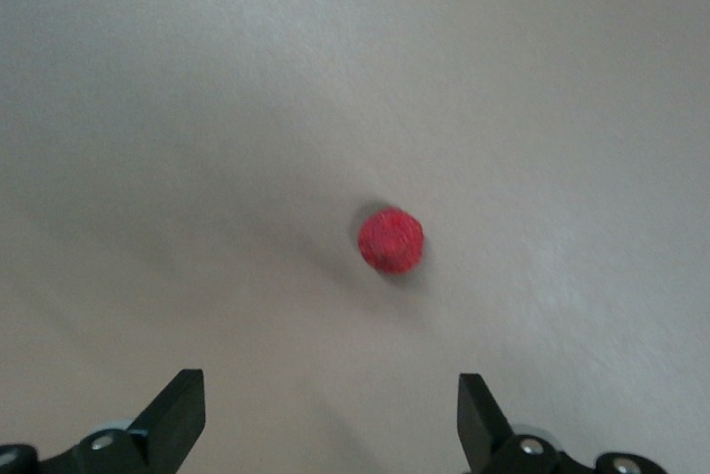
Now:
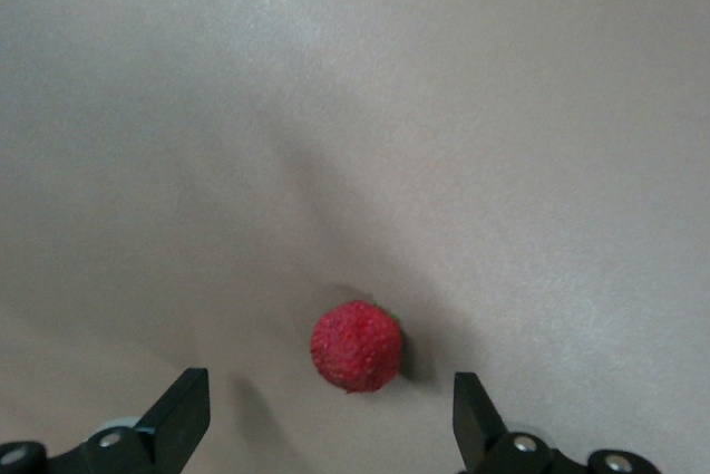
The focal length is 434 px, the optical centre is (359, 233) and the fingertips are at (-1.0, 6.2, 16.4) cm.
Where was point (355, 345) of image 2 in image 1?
[392, 232]
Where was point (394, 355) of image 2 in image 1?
[418, 244]
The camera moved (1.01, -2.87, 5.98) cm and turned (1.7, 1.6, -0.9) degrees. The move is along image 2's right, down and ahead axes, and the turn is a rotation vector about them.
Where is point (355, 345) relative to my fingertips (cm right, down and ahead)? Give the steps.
Same point in image 1: (392, 232)
Lens distortion: small
Without the rotation = (392, 232) rotated by (-1.7, -1.6, 0.9) degrees = (380, 245)
Shift in y = 245 - 345 = -100 px
Pixels from centre = 245 - 233 = 12 px
Depth = (focal length · move down - pixels from centre · move ahead) / shift = (434 · (-2.87) - 12 · 5.98) / (-100) = (-1245.58 - 71.76) / (-100) = -1317.34 / (-100) = 13.2 cm
Right of the camera = (x - centre x) · depth / focal length = (355 - 359) · 13.2 / 434 = -0.1 cm
Down from the camera = (y - centre y) · depth / focal length = (345 - 233) · 13.2 / 434 = 3.4 cm
From the fingertips = (right, down, depth) - fingertips = (-0.1, 3.4, 13.2) - (-1.0, 6.2, 16.4) = (0.9, -2.8, -3.2) cm
Between the fingers? no
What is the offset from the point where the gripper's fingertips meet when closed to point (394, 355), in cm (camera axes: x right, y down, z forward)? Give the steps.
Same point in image 1: (418, 244)
Lens distortion: small
Without the rotation = (418, 244) rotated by (-1.7, -1.6, 0.9) degrees = (405, 258)
Shift in y = 258 - 355 = -97 px
Pixels from centre = 258 - 233 = 25 px
Depth = (focal length · move down - pixels from centre · move ahead) / shift = (434 · (-2.87) - 25 · 5.98) / (-97) = (-1245.58 - 149.5) / (-97) = -1395.08 / (-97) = 14.4 cm
Right of the camera = (x - centre x) · depth / focal length = (394 - 359) · 14.4 / 434 = 1.2 cm
Down from the camera = (y - centre y) · depth / focal length = (355 - 233) · 14.4 / 434 = 4.0 cm
From the fingertips = (right, down, depth) - fingertips = (1.2, 4.0, 14.4) - (-1.0, 6.2, 16.4) = (2.2, -2.2, -2.0) cm
Between the fingers? no
